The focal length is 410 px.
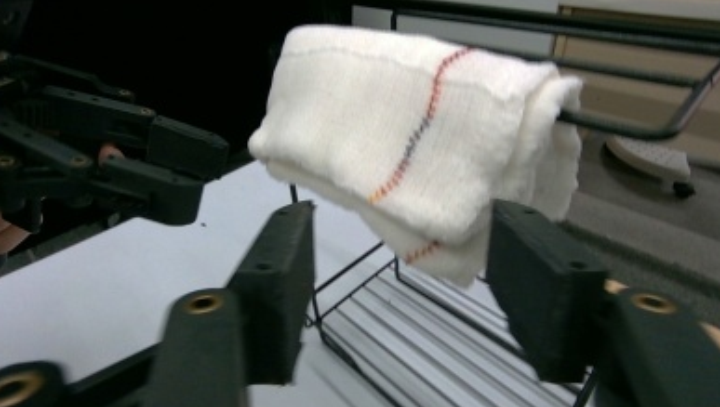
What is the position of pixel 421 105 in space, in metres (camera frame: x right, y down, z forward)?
(0.023, -0.037, 0.150)

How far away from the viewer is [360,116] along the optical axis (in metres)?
0.170

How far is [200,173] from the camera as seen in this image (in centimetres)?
22.7

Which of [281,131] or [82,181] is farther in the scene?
[281,131]

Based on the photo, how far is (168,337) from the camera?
0.198ft

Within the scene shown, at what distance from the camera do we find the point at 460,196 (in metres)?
0.140

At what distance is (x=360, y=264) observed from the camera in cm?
45.2

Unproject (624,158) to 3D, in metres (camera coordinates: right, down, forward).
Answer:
(1.057, -0.179, 1.586)

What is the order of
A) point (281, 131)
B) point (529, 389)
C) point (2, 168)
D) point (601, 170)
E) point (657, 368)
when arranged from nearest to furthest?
point (657, 368) → point (2, 168) → point (281, 131) → point (529, 389) → point (601, 170)

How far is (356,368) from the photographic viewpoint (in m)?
0.348

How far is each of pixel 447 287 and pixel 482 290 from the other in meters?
0.036

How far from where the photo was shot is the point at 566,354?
0.073 meters

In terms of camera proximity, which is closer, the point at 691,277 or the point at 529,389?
the point at 529,389

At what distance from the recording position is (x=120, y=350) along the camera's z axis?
38.0 cm

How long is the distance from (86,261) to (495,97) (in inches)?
20.48

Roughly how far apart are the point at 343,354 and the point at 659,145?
1.744 m

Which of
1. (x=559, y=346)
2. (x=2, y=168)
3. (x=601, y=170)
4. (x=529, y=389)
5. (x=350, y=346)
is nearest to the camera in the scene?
(x=559, y=346)

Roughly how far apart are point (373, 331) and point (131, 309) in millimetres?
251

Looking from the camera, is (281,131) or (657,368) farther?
(281,131)

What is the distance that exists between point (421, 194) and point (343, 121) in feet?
0.167

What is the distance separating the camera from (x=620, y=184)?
1559mm

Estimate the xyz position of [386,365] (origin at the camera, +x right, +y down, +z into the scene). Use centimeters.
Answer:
(2.3, 14.0, 35.0)

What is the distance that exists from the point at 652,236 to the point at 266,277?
5.238 feet
